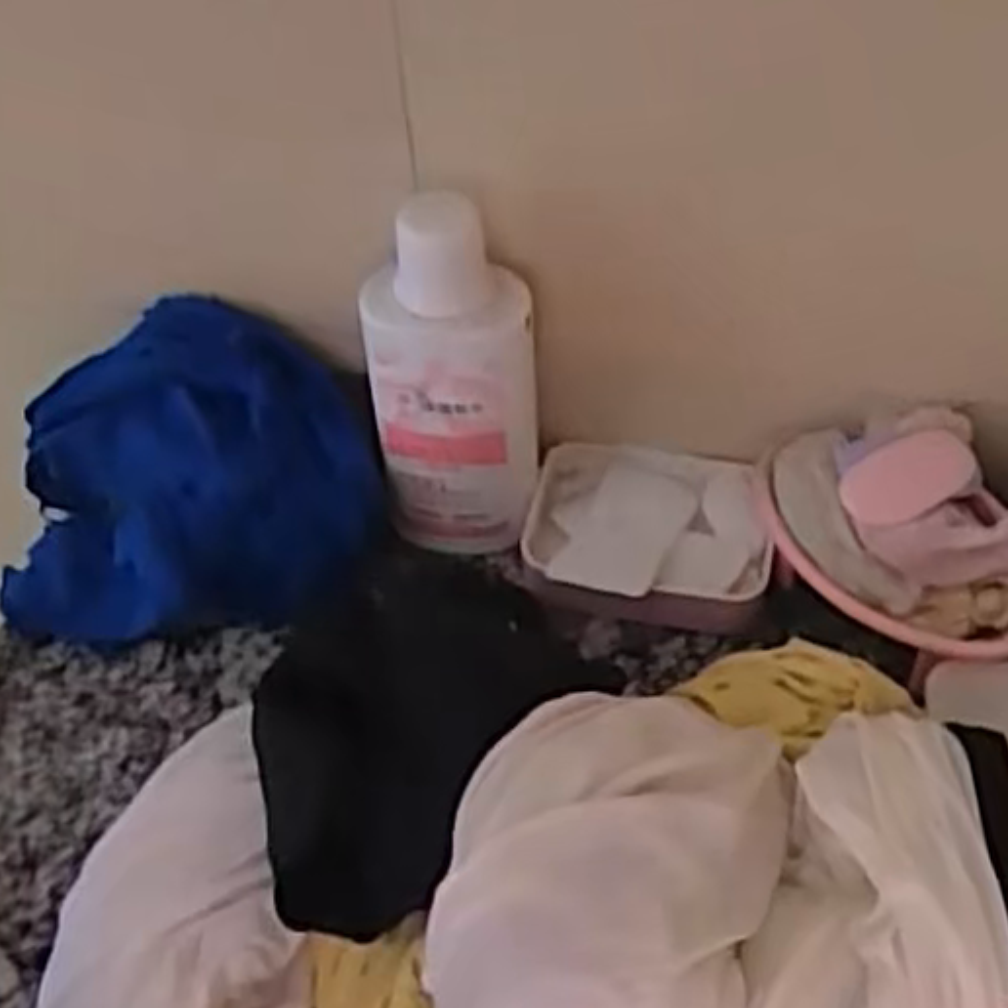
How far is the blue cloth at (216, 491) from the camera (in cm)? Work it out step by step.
Edge pixels: (23, 474), (382, 476)
Real span ~ 18.0 cm
Span in pixels = sqrt((382 - 23)**2 + (476 - 474)**2) = 359 px
Focal length ~ 1340 px
Distance = focal length * real span / span in pixels = 1340 * 18.0 / 359 = 67.2 cm
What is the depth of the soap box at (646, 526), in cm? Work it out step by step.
Edge pixels: (519, 543), (773, 543)
Real span ~ 13.3 cm
Span in pixels = 773 - 519 = 254 px
Distance = focal length * real span / span in pixels = 1340 * 13.3 / 254 = 70.2 cm
